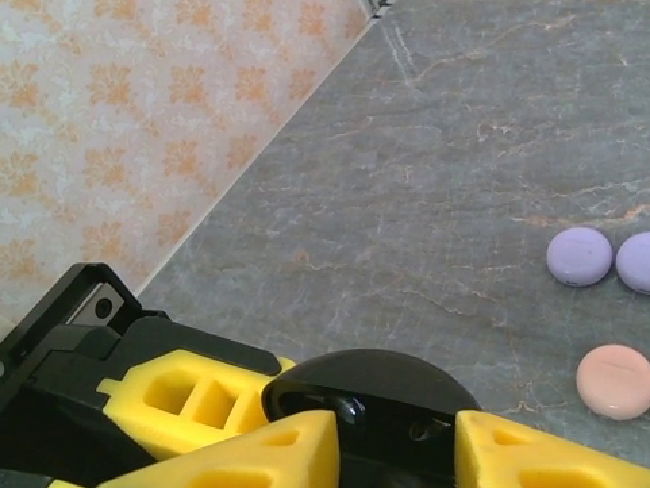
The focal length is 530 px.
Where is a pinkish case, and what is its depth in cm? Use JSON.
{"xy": [616, 381], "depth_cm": 34.0}
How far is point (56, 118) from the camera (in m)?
0.570
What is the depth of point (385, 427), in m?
0.099
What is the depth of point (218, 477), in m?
0.070
